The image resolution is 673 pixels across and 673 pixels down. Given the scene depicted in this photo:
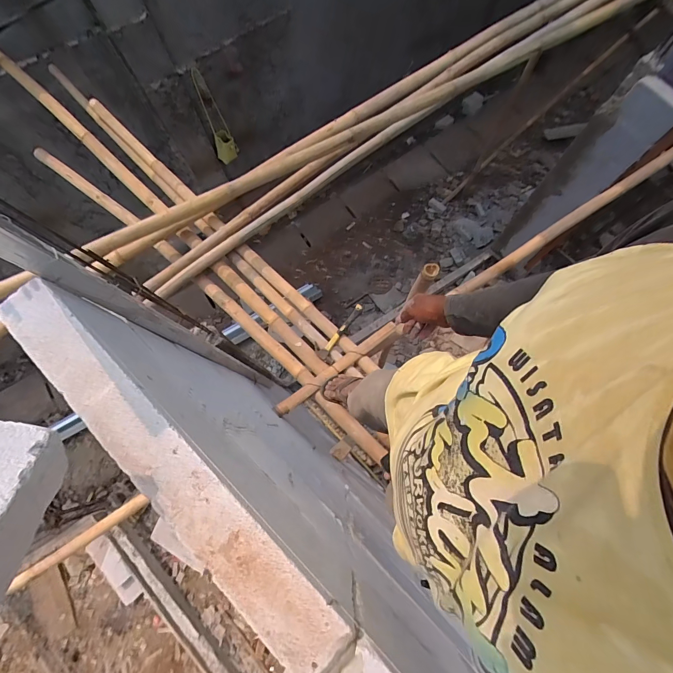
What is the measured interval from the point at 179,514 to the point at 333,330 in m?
1.14

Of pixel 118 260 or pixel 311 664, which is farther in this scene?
pixel 118 260

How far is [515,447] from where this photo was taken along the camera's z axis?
0.733 feet

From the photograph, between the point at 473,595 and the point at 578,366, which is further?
the point at 473,595

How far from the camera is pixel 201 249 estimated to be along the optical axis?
1.53 m

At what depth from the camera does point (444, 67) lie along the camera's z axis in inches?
72.25

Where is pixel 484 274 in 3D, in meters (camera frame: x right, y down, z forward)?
(0.673, -0.284, 1.664)

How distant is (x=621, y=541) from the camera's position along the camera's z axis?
0.497ft

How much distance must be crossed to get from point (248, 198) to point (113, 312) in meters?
1.00

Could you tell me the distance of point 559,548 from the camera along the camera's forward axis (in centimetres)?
17.4

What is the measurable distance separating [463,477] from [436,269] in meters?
0.95

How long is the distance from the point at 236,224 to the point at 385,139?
0.86 metres

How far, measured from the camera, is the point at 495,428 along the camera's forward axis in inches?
9.37

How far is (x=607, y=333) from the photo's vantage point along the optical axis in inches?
7.60

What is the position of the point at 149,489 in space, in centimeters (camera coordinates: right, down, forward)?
(-21.7, 17.7, 42.2)

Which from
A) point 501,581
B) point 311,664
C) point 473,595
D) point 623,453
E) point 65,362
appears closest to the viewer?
point 623,453

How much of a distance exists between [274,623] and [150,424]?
26.0 centimetres

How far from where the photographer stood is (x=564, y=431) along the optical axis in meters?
0.19

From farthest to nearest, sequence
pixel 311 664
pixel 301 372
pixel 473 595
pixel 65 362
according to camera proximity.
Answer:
1. pixel 301 372
2. pixel 65 362
3. pixel 311 664
4. pixel 473 595

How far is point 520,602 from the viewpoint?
0.18 meters

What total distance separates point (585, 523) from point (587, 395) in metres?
0.06

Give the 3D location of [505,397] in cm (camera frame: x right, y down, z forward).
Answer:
(10.8, 3.9, 23.5)
